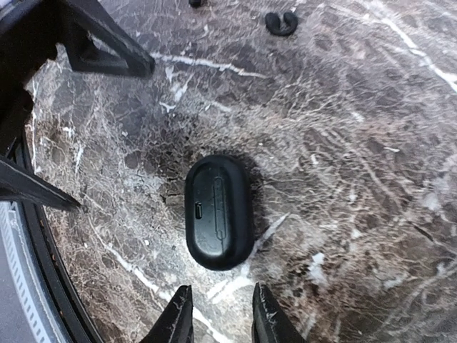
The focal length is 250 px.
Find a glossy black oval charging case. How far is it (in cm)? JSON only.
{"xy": [219, 228], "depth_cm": 12.4}
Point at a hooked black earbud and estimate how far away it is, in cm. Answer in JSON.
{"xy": [272, 18], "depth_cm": 16.1}
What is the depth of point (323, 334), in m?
0.11
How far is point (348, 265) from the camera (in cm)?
11.6
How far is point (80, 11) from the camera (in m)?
0.10
